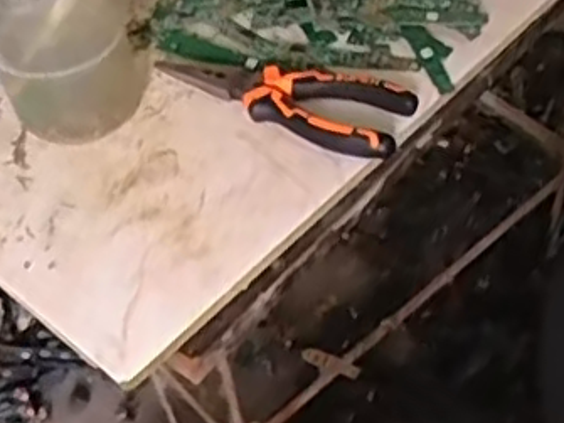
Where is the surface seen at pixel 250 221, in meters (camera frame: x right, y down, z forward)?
(-0.017, 0.005, 0.505)

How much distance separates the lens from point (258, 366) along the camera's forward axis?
37.55 inches

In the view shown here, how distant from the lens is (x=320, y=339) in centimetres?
94.9

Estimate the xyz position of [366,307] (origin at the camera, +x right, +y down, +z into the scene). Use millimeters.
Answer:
(85, 97, 961)

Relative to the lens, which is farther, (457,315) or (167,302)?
(457,315)

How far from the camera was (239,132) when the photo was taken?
54.8 cm

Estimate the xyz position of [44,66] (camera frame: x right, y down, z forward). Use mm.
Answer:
(-125, -77, 510)

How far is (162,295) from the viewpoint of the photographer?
470 mm

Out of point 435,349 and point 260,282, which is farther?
point 435,349

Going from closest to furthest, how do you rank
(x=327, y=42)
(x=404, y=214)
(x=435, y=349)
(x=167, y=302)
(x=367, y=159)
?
(x=167, y=302) → (x=367, y=159) → (x=327, y=42) → (x=435, y=349) → (x=404, y=214)

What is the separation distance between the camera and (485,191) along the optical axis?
1029 mm

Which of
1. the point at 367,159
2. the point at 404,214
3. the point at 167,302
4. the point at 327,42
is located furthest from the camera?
the point at 404,214

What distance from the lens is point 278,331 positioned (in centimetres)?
96.6

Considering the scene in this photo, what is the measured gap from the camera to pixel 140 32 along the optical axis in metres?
0.614

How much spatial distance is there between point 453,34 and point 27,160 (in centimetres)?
26.3

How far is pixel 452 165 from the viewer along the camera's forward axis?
1.042 metres

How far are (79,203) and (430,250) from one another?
21.97 inches

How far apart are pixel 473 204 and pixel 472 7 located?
473mm

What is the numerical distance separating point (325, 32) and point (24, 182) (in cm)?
20.0

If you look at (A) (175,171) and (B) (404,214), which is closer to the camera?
(A) (175,171)

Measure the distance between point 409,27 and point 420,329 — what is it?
17.12 inches

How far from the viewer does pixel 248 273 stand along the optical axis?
1.602ft

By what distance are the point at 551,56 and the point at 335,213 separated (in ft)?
2.238
